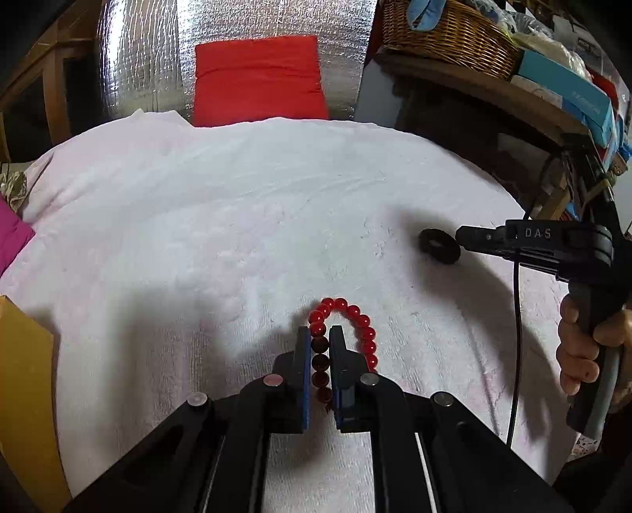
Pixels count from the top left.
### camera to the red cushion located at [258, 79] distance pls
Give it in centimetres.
52.2 centimeters

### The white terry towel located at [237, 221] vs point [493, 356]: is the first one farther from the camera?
Yes

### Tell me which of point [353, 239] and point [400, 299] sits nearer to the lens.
Point [400, 299]

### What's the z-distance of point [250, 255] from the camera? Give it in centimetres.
18.6 centimeters

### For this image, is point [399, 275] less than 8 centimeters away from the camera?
No

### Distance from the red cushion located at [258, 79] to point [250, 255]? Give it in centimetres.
64.4 centimeters

